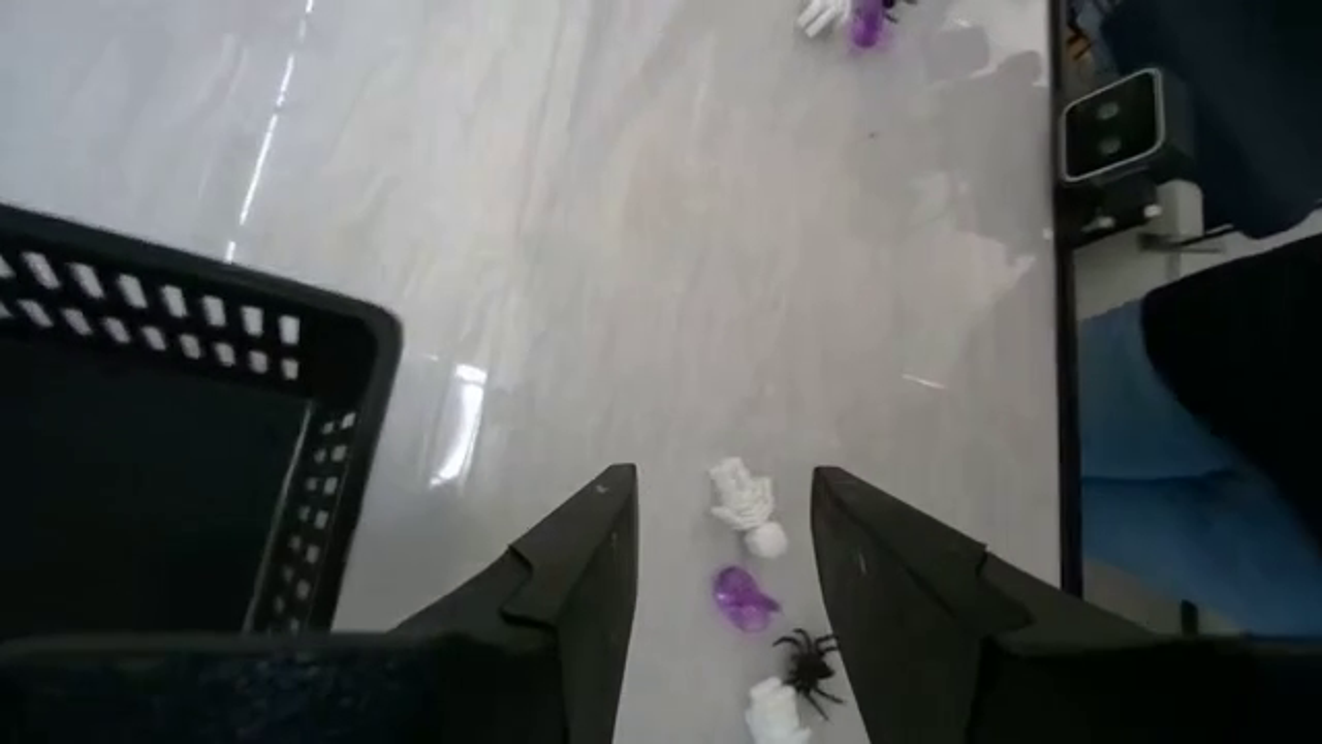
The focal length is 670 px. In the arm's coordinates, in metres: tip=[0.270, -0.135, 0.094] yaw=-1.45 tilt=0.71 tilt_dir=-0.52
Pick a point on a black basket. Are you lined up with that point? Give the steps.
Black basket: pixel (168, 476)
Going straight down, the gripper lands at: (548, 504)
Offset right in the picture ≈ -0.093 m
Offset up in the picture ≈ 0.006 m
Picture right, in the arm's axes = (cos(yaw), sin(yaw)) = (cos(-1.45), sin(-1.45)) = (0.121, -0.993)
Picture up, in the arm's axes = (-sin(yaw), cos(yaw)) = (0.993, 0.121)
Move = offset right × picture right + offset up × picture up = -0.093 × (0.121, -0.993) + 0.006 × (0.993, 0.121) = (-0.005, 0.093) m
Target = tip + move = (0.270, -0.135) + (-0.005, 0.093) = (0.265, -0.042) m
Distance to move = √((-0.005)² + 0.093²) = 0.093 m
Lined up (within 0.02 m)? 0.093 ≥ 0.02, so no
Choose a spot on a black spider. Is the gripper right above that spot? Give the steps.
Black spider: pixel (804, 666)
Going straight down, the gripper lands at: (548, 504)
Offset right in the picture ≈ 0.090 m
Offset up in the picture ≈ -0.053 m
Picture right, in the arm's axes = (cos(yaw), sin(yaw)) = (cos(-1.45), sin(-1.45)) = (0.121, -0.993)
Picture up, in the arm's axes = (-sin(yaw), cos(yaw)) = (0.993, 0.121)
Move = offset right × picture right + offset up × picture up = 0.090 × (0.121, -0.993) + (-0.053) × (0.993, 0.121) = (-0.042, -0.096) m
Target = tip + move = (0.270, -0.135) + (-0.042, -0.096) = (0.228, -0.231) m
Distance to move = √((-0.042)² + (-0.096)²) = 0.105 m
Lined up (within 0.02 m)? 0.105 ≥ 0.02, so no
